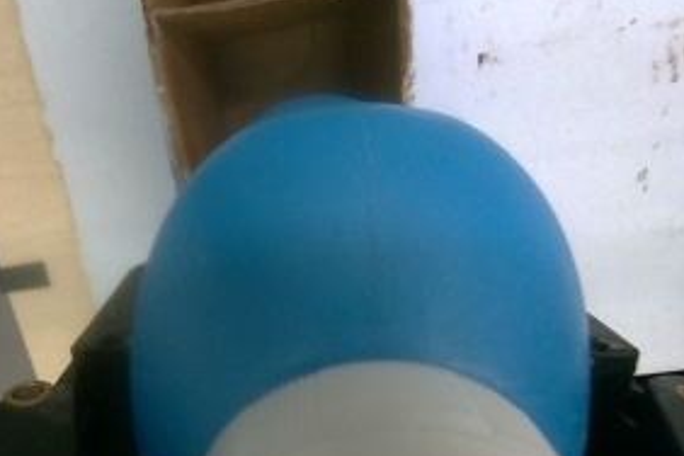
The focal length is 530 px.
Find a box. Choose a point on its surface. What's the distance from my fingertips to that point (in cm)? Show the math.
Where the fingertips would meet: pixel (319, 311), depth: about 11.4 cm
Box: pixel (272, 64), depth: about 34.8 cm
Forward = object depth - fingertip depth = 34.8 - 11.4 = 23.4 cm
Right of the fingertips: about -1.1 cm
Down from the fingertips: about -14.8 cm
Distance = sqrt(forward^2 + right^2 + down^2) = sqrt(23.4^2 + (-1.1)^2 + (-14.8)^2) = 27.7 cm
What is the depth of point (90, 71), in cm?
36.3
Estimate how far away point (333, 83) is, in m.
0.350
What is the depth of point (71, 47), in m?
0.359
